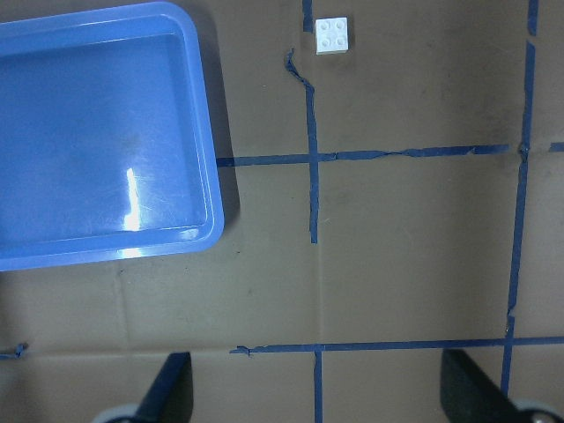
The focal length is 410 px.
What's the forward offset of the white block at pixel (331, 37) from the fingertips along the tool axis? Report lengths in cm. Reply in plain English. The remaining forward travel before the fingers are even with the white block at pixel (331, 37) is 28.8 centimetres.
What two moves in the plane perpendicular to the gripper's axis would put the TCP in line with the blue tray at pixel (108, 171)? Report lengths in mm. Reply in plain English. The alignment correction needed for the blue tray at pixel (108, 171) in the tool frame is 217 millimetres to the left and 69 millimetres up.
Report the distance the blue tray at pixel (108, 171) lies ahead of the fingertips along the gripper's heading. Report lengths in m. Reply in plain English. Along the tool axis, the blue tray at pixel (108, 171) sits beyond the tool tip by 0.327 metres.
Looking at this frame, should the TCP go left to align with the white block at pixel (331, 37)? nope
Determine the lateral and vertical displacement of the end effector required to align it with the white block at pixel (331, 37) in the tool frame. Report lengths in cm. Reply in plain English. In the tool frame, pointing the fingers straight at the white block at pixel (331, 37) calls for a shift of 3.7 centimetres to the right and 20.7 centimetres up.
